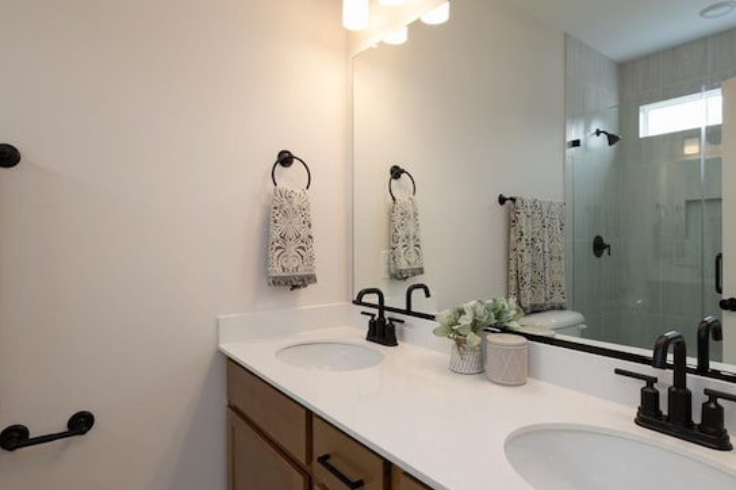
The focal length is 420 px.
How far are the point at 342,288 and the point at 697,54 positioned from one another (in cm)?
135

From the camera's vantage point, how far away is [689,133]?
0.90 m

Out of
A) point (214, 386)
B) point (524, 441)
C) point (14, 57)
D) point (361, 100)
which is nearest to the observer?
point (524, 441)

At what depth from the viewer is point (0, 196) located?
1117 mm

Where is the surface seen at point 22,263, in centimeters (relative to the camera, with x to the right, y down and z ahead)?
(-95, 5, 114)

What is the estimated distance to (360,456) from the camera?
810 mm

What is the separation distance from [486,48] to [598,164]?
0.58m

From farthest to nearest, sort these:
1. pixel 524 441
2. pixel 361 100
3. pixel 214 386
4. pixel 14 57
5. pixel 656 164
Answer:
1. pixel 361 100
2. pixel 214 386
3. pixel 14 57
4. pixel 656 164
5. pixel 524 441

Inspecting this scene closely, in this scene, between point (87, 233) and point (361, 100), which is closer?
point (87, 233)

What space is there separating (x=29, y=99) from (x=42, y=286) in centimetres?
52

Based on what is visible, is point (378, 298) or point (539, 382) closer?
point (539, 382)

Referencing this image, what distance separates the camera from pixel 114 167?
1278mm

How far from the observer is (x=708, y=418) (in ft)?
2.41

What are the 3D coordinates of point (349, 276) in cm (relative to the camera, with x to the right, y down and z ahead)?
(-8, 14, 180)

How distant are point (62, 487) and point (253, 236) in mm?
931

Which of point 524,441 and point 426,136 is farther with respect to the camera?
point 426,136

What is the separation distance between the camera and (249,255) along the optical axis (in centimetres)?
153

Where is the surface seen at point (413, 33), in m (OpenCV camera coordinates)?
(0.17, -0.80, 1.58)

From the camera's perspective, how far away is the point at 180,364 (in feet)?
4.56

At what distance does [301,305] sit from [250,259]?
283mm

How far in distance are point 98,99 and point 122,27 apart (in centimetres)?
24

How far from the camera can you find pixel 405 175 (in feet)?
5.41

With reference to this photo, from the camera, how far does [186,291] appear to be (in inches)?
55.1
